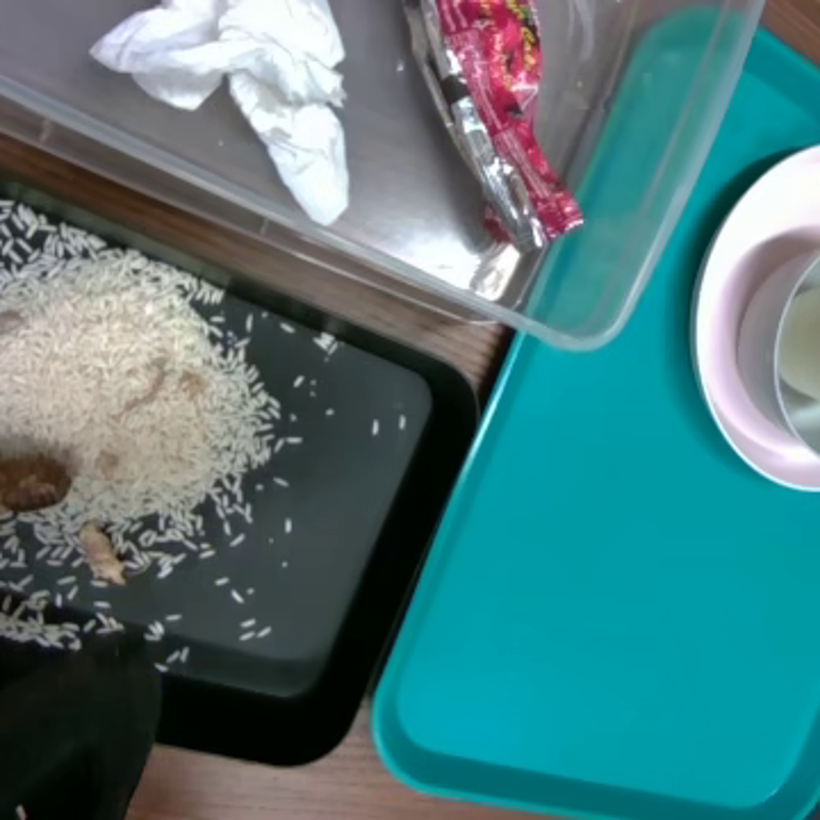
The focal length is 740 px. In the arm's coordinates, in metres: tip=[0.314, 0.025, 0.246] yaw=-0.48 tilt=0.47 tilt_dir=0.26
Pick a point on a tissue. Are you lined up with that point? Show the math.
Tissue: at (265, 44)
Going straight down, the gripper lands at: (310, 409)
Offset right in the picture ≈ -0.016 m
Offset up in the picture ≈ 0.133 m
Picture right, in the arm's axes = (cos(yaw), sin(yaw)) = (cos(-0.48), sin(-0.48)) = (0.887, -0.462)
Picture up, in the arm's axes = (-sin(yaw), cos(yaw)) = (0.462, 0.887)
Move = offset right · picture right + offset up · picture up = -0.016 · (0.887, -0.462) + 0.133 · (0.462, 0.887) = (0.047, 0.125) m
Target = tip + move = (0.314, 0.025) + (0.047, 0.125) = (0.361, 0.150) m
Distance to move = √(0.047² + 0.125²) = 0.134 m
Lined up (within 0.02 m)? 0.134 ≥ 0.02, so no
